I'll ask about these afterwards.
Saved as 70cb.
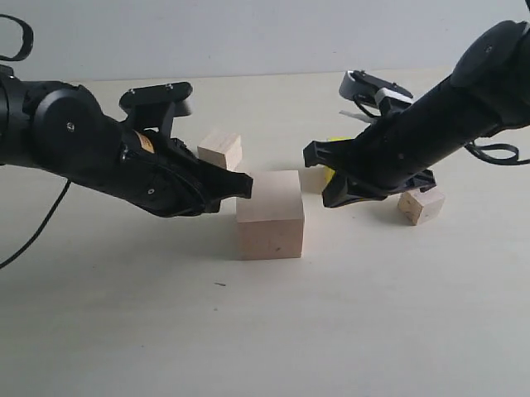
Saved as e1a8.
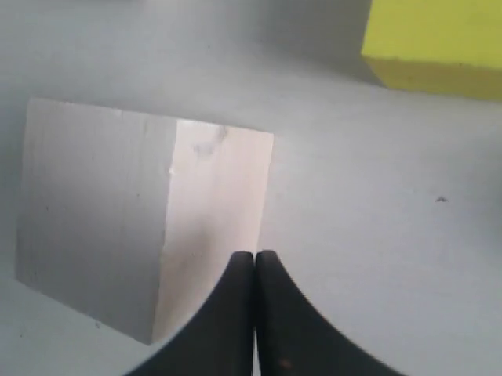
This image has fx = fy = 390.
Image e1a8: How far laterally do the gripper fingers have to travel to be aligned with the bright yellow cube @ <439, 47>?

right: 5.1 centimetres

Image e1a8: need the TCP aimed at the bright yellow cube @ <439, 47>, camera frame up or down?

up

